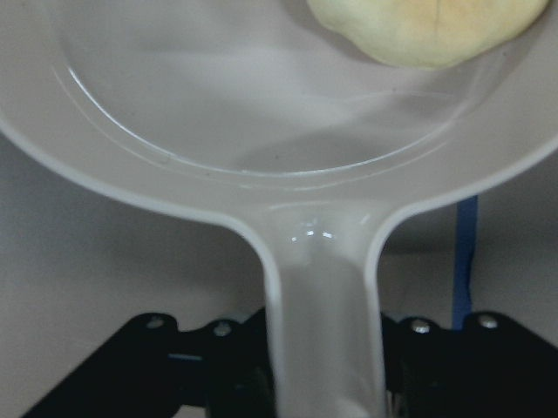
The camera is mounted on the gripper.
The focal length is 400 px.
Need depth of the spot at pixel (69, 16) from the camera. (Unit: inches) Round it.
7 in.

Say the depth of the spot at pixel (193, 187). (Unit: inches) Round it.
6 in.

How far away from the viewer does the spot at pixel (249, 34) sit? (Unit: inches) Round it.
7 in.

